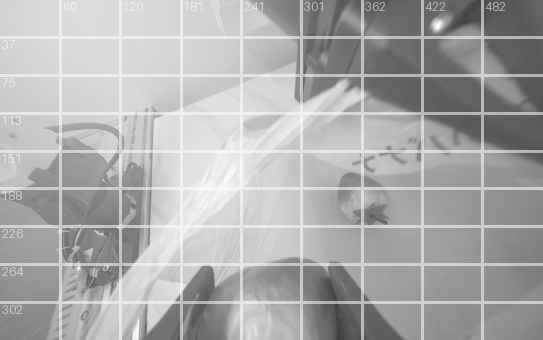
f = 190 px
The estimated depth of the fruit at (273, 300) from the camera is 6.1 cm.
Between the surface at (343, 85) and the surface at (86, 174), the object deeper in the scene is the surface at (86, 174).
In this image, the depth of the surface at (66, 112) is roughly 47.6 cm.
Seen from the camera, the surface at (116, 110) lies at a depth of 51.3 cm.
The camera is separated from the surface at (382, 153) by 7.6 cm.
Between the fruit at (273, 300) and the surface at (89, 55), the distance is 59.0 cm.
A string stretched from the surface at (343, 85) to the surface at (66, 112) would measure 67.6 cm.
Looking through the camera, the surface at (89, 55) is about 41.5 cm away.
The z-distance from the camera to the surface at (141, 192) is 36.5 cm.
